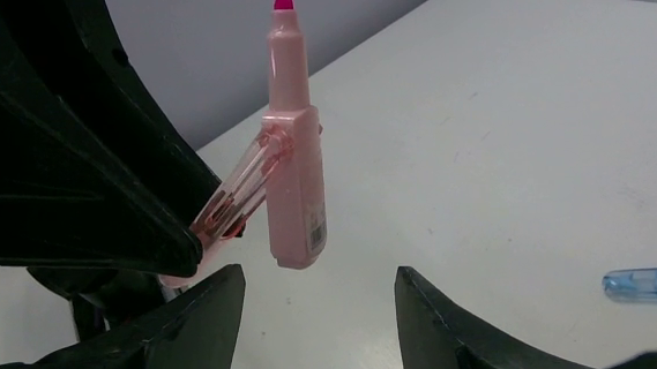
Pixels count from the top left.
Question: Along the tool's pointing axis, how far past the tip is the light-blue translucent plastic highlighter pen at x=654, y=284 in cm? A rough figure will do. Spell it out.
Answer: ten centimetres

Question: Along the tool's pointing axis, how far past the tip is the slim plastic pink marker at x=280, y=170 in cm? A rough figure will do. Spell it out.
Answer: one centimetre

Question: Side offset from my fingertips to the slim plastic pink marker at x=280, y=170 in cm? A rough figure will do. Spell it out.
Answer: left: one centimetre

Question: How far laterally do the gripper fingers have to travel to be aligned with the light-blue translucent plastic highlighter pen at x=654, y=284 in cm? A rough figure will do. Spell it out.
Answer: right: twenty-four centimetres

